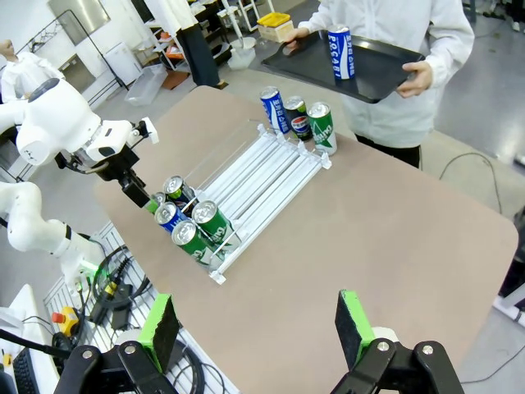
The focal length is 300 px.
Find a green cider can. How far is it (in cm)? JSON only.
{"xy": [320, 114], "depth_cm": 61.9}
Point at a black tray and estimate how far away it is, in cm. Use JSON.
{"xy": [378, 61], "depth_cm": 61.1}
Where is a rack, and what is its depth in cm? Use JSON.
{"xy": [254, 182], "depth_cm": 73.2}
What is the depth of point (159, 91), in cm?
320.6
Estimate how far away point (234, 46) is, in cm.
295.0
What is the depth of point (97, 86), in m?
3.736
